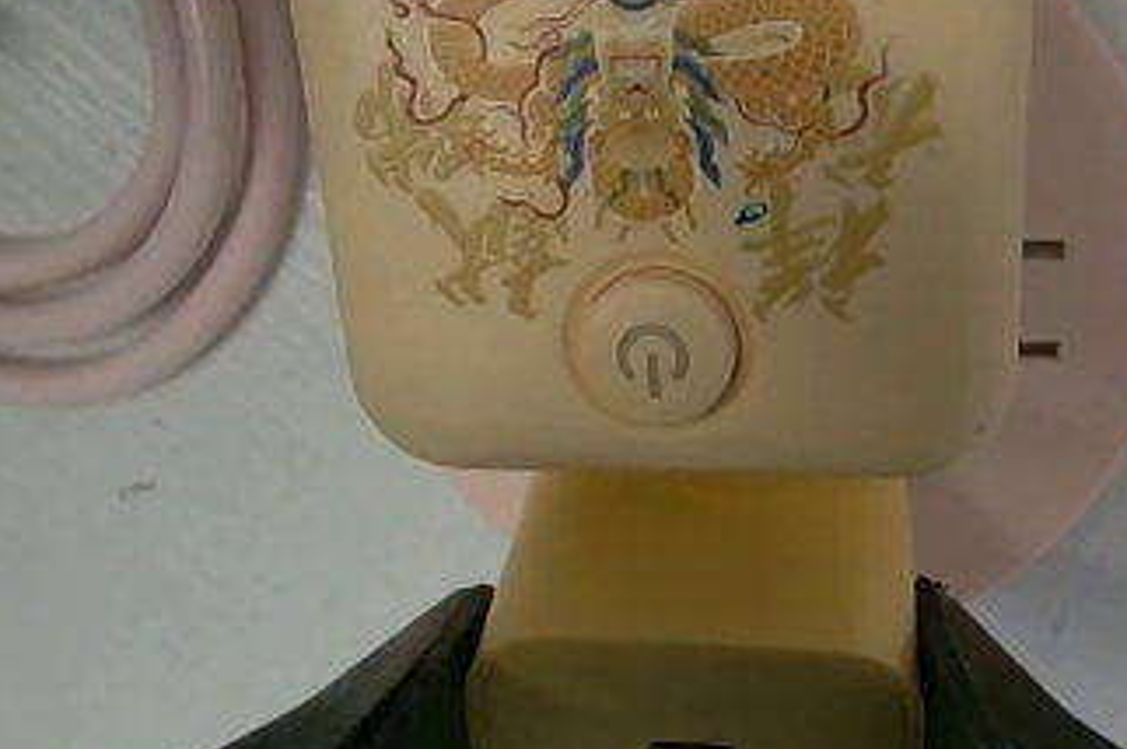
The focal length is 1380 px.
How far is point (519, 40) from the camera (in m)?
0.102
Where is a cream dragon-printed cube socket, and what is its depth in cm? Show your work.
Position in the image: (663, 19)
Edge pixels: (313, 103), (1023, 103)
Apparent size = 1023 - 313 = 710 px
Actual size: about 5.4 cm
Distance = focal length * actual size / apparent size = 1380 * 5.4 / 710 = 10.5 cm
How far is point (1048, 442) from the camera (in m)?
0.173
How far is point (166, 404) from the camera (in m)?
0.221
